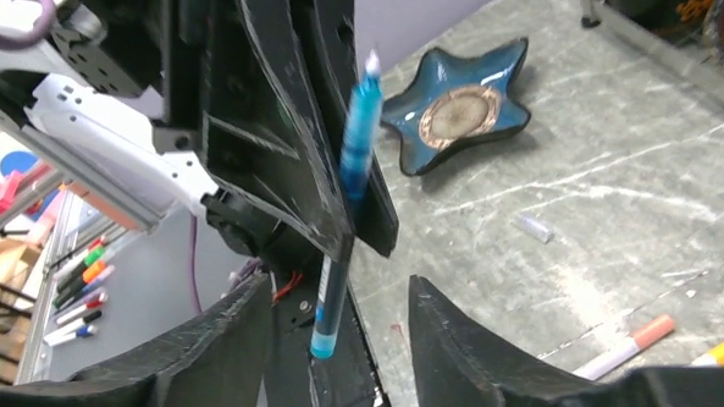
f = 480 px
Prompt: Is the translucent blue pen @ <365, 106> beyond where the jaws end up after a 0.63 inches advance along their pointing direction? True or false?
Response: true

